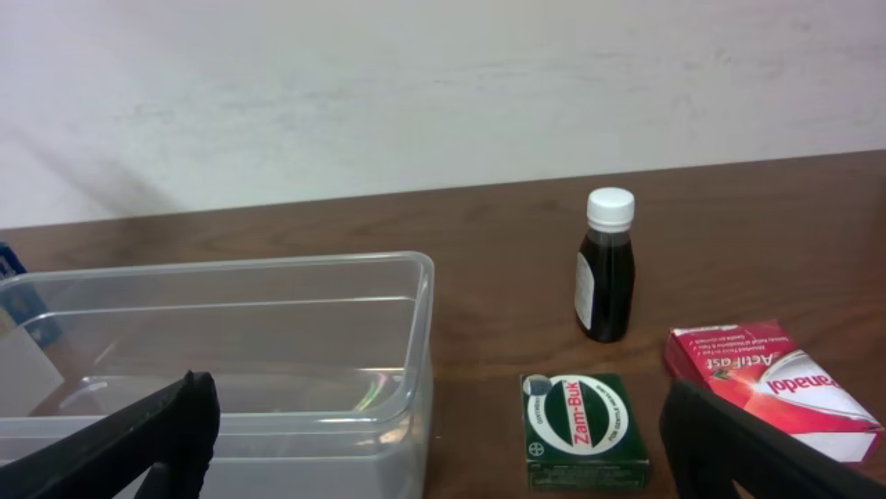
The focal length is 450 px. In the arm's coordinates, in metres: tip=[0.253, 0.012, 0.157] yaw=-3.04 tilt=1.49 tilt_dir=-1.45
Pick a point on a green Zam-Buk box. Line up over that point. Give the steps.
Green Zam-Buk box: pixel (582, 430)
Spot straight below the gripper: below the image
Gap right in the image ≈ 0.057 m
Gap up in the image ≈ 0.103 m
Image right, in the arm's axes = (cos(yaw), sin(yaw)) = (cos(-3.04), sin(-3.04)) = (-0.995, -0.101)
Image up, in the arm's axes = (-sin(yaw), cos(yaw)) = (0.101, -0.995)
Move = gap right × image right + gap up × image up = 0.057 × (-0.995, -0.101) + 0.103 × (0.101, -0.995) = (-0.046, -0.108) m
New position = tip + move = (0.253, 0.012) + (-0.046, -0.108) = (0.207, -0.096) m
Distance to move = √((-0.046)² + (-0.108)²) = 0.117 m
Lined up already (within 0.02 m)? 0.117 ≥ 0.02, so no
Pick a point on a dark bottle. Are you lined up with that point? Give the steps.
Dark bottle: pixel (605, 266)
Spot straight below the gripper: below the image
Gap right in the image ≈ 0.098 m
Gap up in the image ≈ 0.198 m
Image right, in the arm's axes = (cos(yaw), sin(yaw)) = (cos(-3.04), sin(-3.04)) = (-0.995, -0.101)
Image up, in the arm's axes = (-sin(yaw), cos(yaw)) = (0.101, -0.995)
Move = gap right × image right + gap up × image up = 0.098 × (-0.995, -0.101) + 0.198 × (0.101, -0.995) = (-0.078, -0.207) m
New position = tip + move = (0.253, 0.012) + (-0.078, -0.207) = (0.175, -0.195) m
Distance to move = √((-0.078)² + (-0.207)²) = 0.221 m
Lined up (within 0.02 m)? 0.221 ≥ 0.02, so no
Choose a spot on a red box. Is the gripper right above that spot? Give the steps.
Red box: pixel (767, 388)
Spot straight below the gripper: below the image
Gap right in the image ≈ 0.163 m
Gap up in the image ≈ 0.115 m
Image right, in the arm's axes = (cos(yaw), sin(yaw)) = (cos(-3.04), sin(-3.04)) = (-0.995, -0.101)
Image up, in the arm's axes = (-sin(yaw), cos(yaw)) = (0.101, -0.995)
Move = gap right × image right + gap up × image up = 0.163 × (-0.995, -0.101) + 0.115 × (0.101, -0.995) = (-0.151, -0.131) m
New position = tip + move = (0.253, 0.012) + (-0.151, -0.131) = (0.102, -0.119) m
Distance to move = √((-0.151)² + (-0.131)²) = 0.200 m
Lined up (within 0.02 m)? 0.200 ≥ 0.02, so no
